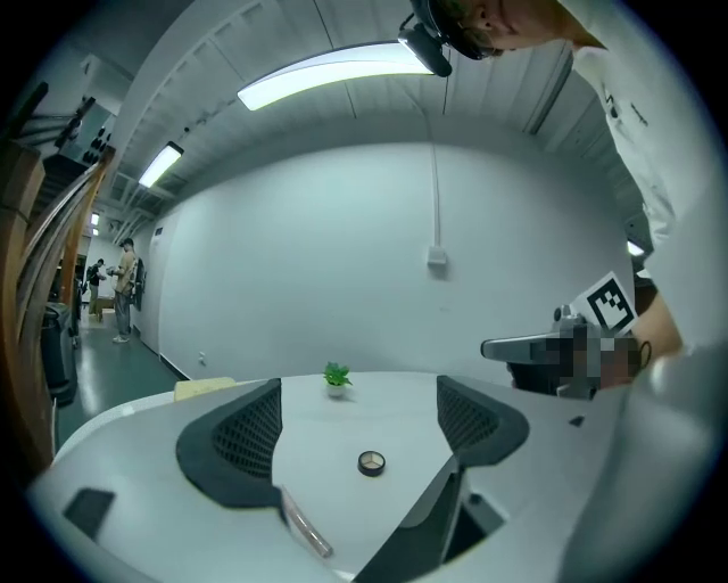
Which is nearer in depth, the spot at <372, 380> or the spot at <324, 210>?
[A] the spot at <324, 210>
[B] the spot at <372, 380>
B
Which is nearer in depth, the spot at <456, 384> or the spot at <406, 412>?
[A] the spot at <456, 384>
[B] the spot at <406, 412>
A
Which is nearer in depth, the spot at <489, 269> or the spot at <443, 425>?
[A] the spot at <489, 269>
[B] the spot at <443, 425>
B
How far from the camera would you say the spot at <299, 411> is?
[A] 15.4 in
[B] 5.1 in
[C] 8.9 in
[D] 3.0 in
A
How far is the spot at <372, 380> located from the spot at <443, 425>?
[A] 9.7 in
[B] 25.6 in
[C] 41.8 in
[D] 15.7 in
B
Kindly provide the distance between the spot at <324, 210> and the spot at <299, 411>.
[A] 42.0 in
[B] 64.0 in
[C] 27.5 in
A
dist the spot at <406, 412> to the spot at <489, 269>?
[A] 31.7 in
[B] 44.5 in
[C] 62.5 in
A
